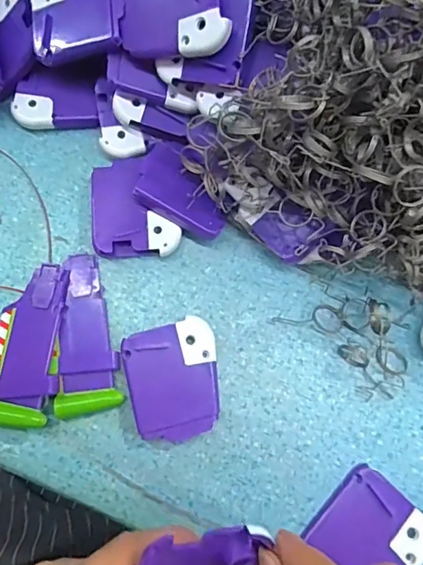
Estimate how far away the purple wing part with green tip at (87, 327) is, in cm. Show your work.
Opposite edges: (68, 257), (90, 414)
Physical size ≈ 9.2 cm
Apparent size = √((90 − 68)² + (414 − 257)²) = 159 px
Focal length ≈ 490 px
Distance from the camera = focal length × physical size / apparent size = 490 × 9.2 / 159 = 28.4 cm
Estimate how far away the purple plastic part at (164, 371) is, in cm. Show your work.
Opposite edges: (186, 317), (185, 441)
Physical size ≈ 7.1 cm
Apparent size = √((186 − 185)² + (441 − 317)²) = 124 px
Distance from the camera = focal length × physical size / apparent size = 490 × 7.1 / 124 = 28.1 cm
